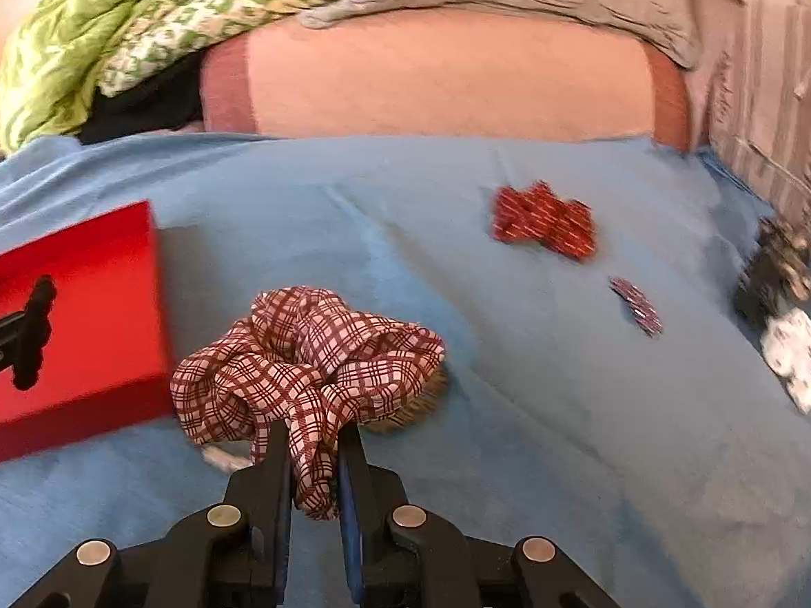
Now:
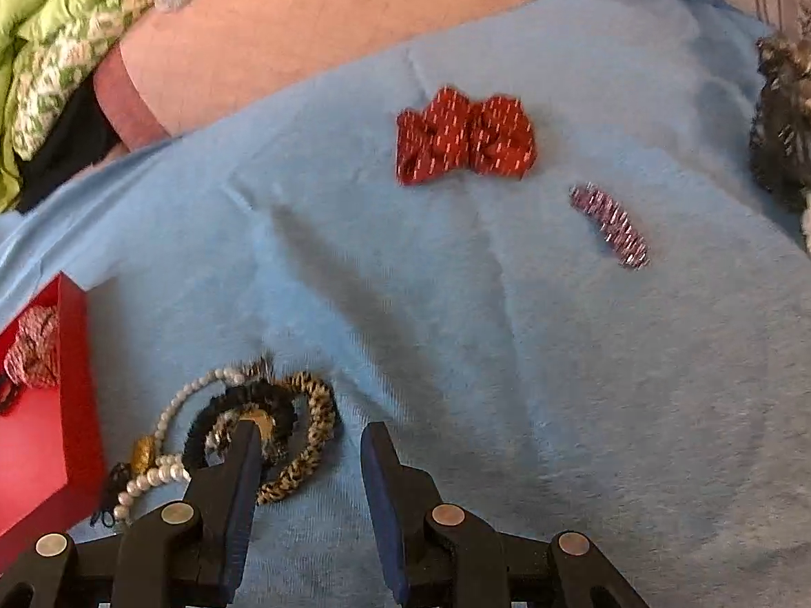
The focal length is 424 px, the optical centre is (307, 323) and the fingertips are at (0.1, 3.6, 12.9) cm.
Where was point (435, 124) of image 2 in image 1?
[530, 204]
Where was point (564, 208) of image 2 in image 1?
[606, 288]
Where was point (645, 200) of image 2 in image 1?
[661, 299]
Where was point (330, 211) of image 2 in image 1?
[433, 238]
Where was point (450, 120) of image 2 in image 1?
[543, 205]
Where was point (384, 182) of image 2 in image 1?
[478, 232]
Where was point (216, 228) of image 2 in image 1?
[322, 217]
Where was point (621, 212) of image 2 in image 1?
[645, 301]
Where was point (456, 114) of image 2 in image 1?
[548, 203]
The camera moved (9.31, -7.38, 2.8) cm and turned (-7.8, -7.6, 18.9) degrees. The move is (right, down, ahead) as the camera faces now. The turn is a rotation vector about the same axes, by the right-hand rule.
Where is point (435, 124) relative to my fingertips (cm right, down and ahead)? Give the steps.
Match in image 1: (530, 204)
Lens distortion: too large to triangulate
Depth by eye ~ 23.2 cm
Right of the camera ~ 7.8 cm
Down from the camera ~ -12.2 cm
Offset = (right, down, depth) - fingertips = (7.8, -12.2, 23.2) - (0.1, 3.6, 12.9) = (7.7, -15.8, 10.3) cm
Would the fingertips close on that exact spot? no
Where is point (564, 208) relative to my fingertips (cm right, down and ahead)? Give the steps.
Match in image 1: (606, 288)
Lens distortion: too large to triangulate
Depth by eye ~ 19.3 cm
Right of the camera ~ 13.9 cm
Down from the camera ~ -6.3 cm
Offset = (right, down, depth) - fingertips = (13.9, -6.3, 19.3) - (0.1, 3.6, 12.9) = (13.8, -9.9, 6.4) cm
Would the fingertips close on that exact spot? no
